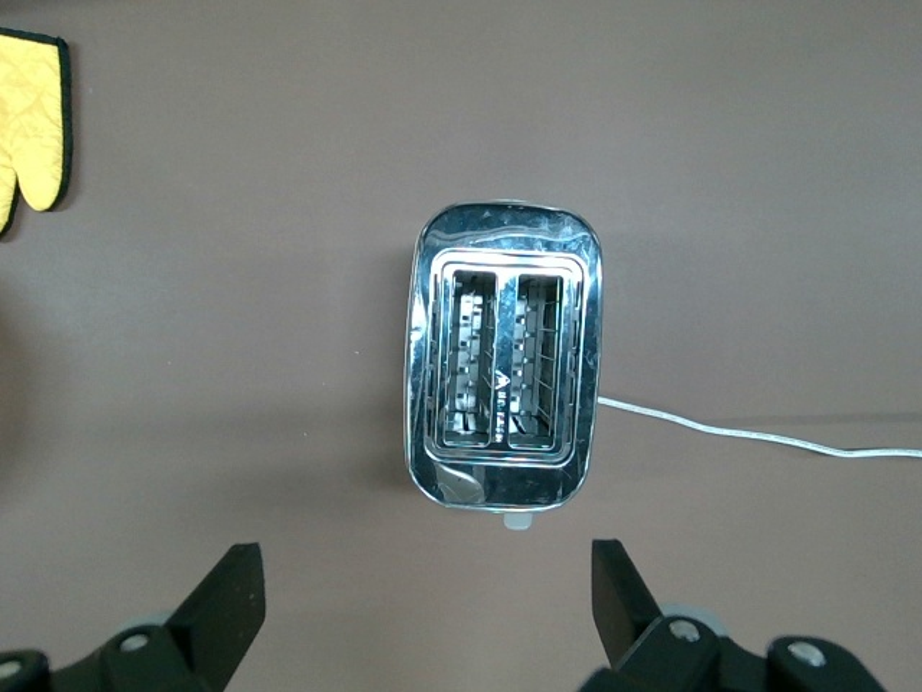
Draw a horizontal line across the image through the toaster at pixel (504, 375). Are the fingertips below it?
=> yes
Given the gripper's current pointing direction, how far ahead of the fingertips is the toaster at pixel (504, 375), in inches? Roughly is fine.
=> 11 in
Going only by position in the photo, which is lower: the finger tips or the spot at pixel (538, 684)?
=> the spot at pixel (538, 684)
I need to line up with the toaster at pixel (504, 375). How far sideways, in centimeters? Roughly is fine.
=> 5 cm right
